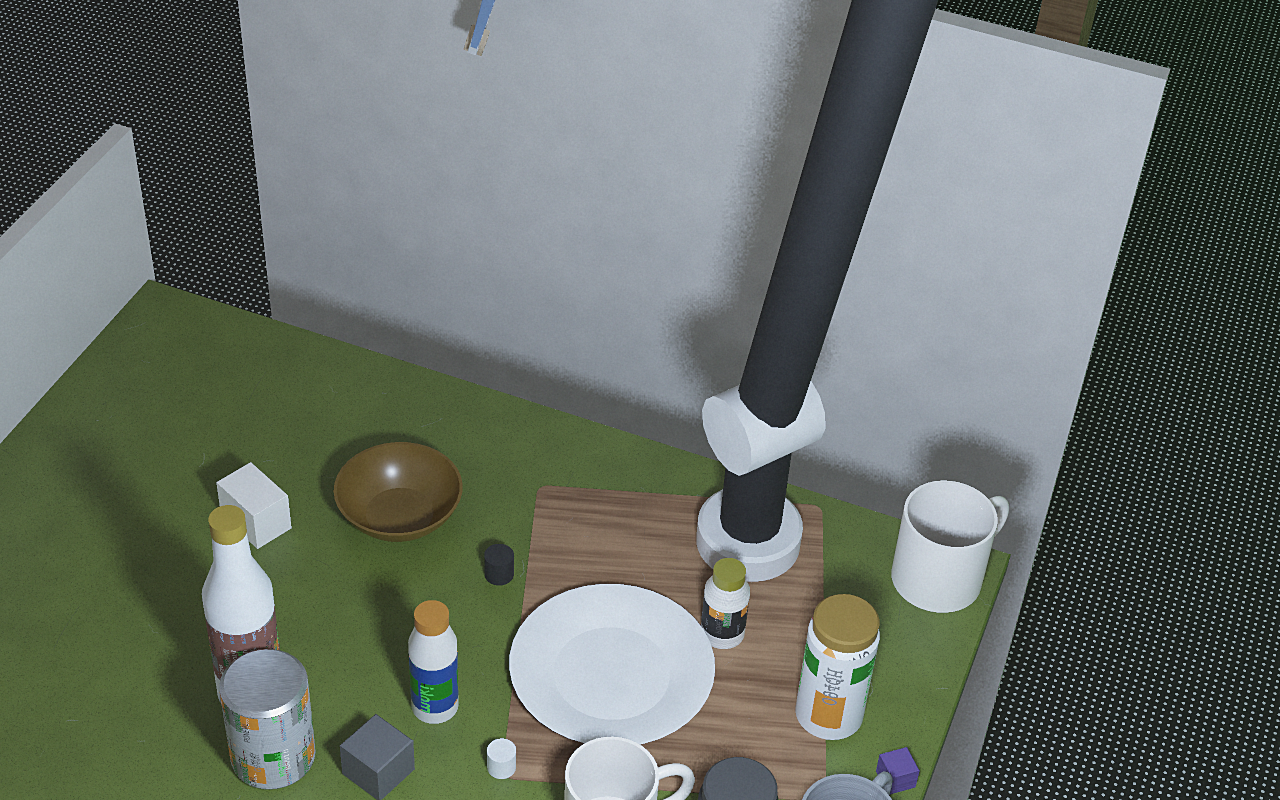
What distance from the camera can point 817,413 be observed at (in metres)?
1.859

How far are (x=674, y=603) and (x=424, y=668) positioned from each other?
26.6 centimetres

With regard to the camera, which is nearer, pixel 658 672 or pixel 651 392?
pixel 658 672

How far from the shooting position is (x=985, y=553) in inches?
75.26

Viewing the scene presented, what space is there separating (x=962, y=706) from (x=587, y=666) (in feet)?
2.860

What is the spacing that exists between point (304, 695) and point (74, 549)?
14.60 inches

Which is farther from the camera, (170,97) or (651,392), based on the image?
(170,97)

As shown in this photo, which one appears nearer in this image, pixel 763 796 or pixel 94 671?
pixel 763 796

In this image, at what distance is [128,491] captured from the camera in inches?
79.21

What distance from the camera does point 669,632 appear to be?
6.235 feet

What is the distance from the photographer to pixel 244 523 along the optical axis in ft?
5.527

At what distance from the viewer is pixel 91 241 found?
210.1 centimetres

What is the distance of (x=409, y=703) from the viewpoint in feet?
6.044

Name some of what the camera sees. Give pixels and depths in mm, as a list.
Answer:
- bowl [398,491]: 2023 mm
- jar [837,666]: 1754 mm

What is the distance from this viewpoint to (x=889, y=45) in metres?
1.472

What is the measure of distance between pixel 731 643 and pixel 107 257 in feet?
2.591

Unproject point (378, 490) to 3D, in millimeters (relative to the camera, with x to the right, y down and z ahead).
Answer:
(-261, 90, 2020)

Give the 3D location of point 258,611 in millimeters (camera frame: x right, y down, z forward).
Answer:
(-327, 181, 1735)
